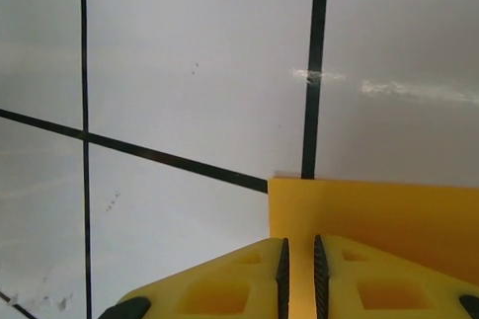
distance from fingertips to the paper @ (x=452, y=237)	0.034 m
